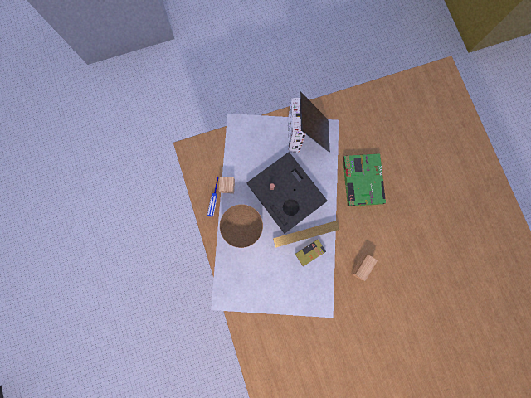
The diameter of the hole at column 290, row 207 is 5.5 centimetres.
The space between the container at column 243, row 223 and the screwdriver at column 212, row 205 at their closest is 4.3 centimetres.
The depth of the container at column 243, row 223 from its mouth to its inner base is 8.1 centimetres.
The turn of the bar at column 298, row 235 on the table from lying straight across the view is 16°.
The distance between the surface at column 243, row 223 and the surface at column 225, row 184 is 14.3 centimetres.
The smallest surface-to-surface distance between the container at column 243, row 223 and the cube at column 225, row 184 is 5.6 centimetres.
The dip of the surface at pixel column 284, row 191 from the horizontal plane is 0°.
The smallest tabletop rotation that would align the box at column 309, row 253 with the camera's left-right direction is 32°.
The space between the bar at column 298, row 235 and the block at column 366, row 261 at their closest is 11.3 centimetres.
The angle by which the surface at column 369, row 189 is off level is 0°.
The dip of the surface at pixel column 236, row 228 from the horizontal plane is 0°.
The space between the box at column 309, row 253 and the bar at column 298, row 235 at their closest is 1.1 centimetres.
